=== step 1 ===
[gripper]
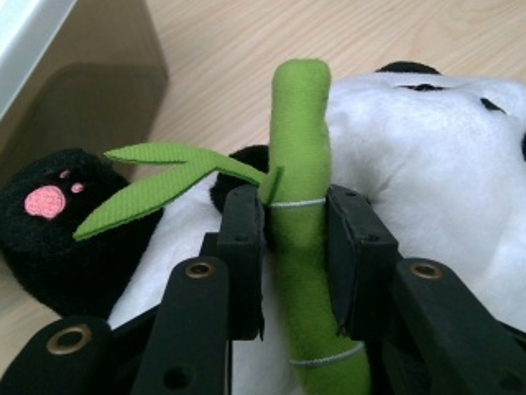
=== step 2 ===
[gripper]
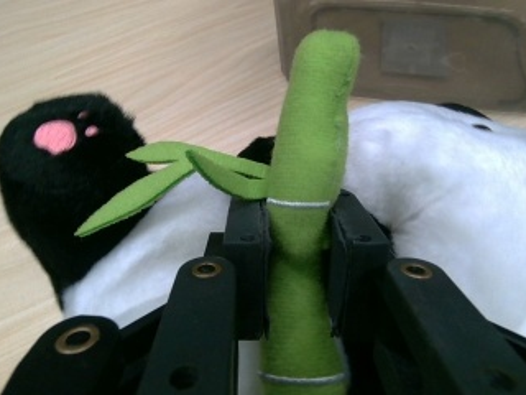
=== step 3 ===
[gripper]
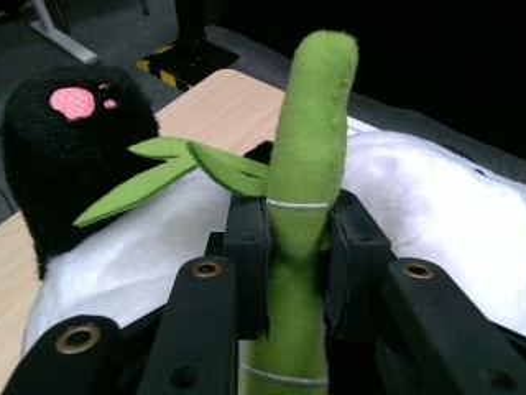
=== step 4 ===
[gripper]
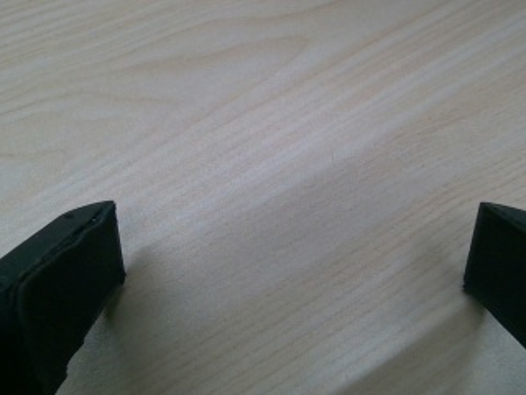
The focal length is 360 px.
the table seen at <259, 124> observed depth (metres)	0.121
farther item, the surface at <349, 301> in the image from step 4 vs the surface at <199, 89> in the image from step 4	surface at <199, 89> in the image from step 4
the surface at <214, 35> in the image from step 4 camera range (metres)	0.140
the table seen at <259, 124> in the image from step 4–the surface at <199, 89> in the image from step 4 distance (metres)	0.026
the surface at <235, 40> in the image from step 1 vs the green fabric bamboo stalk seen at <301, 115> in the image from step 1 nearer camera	green fabric bamboo stalk seen at <301, 115> in the image from step 1
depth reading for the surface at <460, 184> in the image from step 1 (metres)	0.123
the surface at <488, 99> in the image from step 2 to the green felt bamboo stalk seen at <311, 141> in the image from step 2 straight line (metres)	0.230
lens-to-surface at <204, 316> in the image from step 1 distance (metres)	0.058
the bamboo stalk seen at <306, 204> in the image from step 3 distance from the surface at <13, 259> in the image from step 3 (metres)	0.370
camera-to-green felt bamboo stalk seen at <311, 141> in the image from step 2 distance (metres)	0.086
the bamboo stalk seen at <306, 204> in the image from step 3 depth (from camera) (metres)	0.088
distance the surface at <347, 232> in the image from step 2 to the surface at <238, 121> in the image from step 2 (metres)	0.204
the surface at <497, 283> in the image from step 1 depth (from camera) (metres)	0.099
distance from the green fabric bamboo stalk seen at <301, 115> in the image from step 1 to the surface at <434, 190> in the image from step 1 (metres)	0.045
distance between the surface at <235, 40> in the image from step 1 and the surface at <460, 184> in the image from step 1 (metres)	0.250
